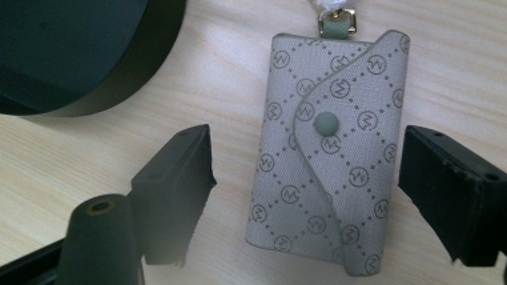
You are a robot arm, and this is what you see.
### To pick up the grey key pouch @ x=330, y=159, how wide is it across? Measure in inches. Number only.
2.4

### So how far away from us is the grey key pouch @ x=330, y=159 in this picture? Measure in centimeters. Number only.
12.3

